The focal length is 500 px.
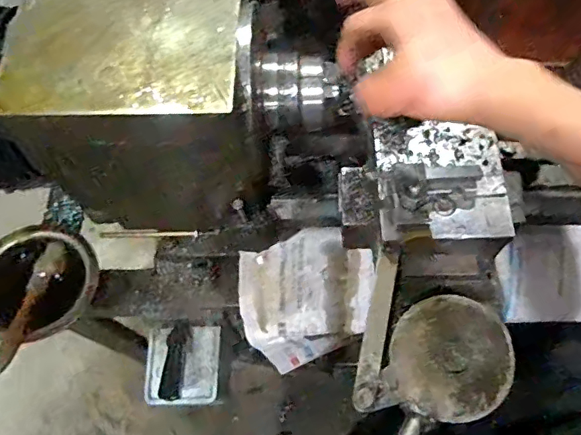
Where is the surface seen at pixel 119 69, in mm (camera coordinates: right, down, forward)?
(-127, -111, 391)

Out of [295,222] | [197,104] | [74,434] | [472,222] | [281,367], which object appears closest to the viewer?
[197,104]

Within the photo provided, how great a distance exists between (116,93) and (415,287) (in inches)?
11.65

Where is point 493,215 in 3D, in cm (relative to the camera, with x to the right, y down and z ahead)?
(17.4, -0.2, 41.6)

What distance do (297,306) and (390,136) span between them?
0.249 meters

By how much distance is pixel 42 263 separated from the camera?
1.987ft

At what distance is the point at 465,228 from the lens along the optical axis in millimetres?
414

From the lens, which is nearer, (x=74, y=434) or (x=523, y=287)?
(x=523, y=287)

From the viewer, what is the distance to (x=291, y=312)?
610mm

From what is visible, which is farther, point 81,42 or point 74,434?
point 74,434

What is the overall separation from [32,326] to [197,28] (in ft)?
1.211

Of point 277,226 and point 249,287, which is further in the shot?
point 249,287

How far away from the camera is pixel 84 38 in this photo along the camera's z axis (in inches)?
15.95

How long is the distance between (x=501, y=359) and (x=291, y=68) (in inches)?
11.71

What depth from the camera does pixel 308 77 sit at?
42.8 centimetres

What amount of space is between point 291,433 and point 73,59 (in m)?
1.026

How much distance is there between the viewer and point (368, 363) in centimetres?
39.9

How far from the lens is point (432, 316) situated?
1.354 feet

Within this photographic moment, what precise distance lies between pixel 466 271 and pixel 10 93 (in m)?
0.391

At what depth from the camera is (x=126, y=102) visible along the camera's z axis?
0.376 metres

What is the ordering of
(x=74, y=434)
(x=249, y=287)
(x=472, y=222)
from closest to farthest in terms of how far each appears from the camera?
(x=472, y=222), (x=249, y=287), (x=74, y=434)

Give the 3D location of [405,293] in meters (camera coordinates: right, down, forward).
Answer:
(0.107, 0.070, 0.456)

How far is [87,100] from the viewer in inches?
14.92
